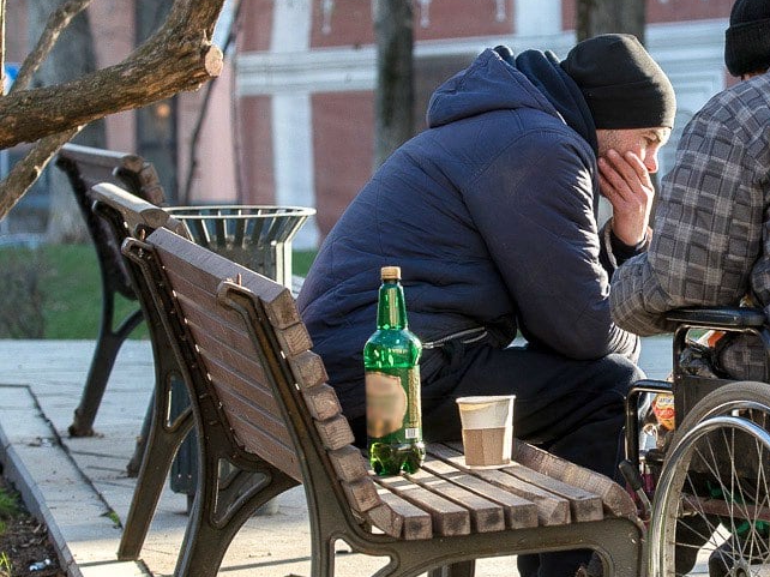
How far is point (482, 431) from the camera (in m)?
7.195
